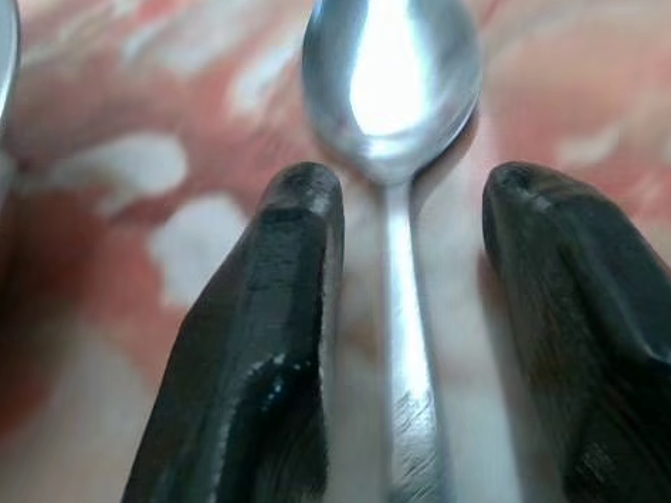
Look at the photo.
[request] I'd like to know which is nearer the camera: the surface at <74, 46> or the surface at <495, 434>.
[reply] the surface at <495, 434>
[request] Can you see a spoon? True or false?
[reply] true
[request] How much more depth does the surface at <251, 94> have than the surface at <497, 156>? A rough figure will do.
[reply] 3 cm
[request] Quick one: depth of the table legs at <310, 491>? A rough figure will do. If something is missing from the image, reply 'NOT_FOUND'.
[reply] NOT_FOUND
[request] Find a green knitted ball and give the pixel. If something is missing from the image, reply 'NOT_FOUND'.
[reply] NOT_FOUND
